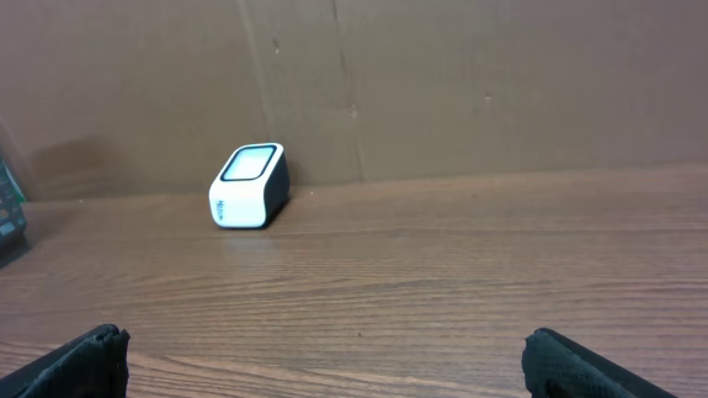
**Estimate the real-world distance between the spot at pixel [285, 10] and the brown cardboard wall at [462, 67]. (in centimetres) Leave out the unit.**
26.1

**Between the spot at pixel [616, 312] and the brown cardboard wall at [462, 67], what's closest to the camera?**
spot at pixel [616, 312]

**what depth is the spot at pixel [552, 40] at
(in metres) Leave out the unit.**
0.510

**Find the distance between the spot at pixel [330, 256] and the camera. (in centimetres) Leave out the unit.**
46.9

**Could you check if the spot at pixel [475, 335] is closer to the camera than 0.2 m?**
no

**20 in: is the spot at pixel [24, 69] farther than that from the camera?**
yes

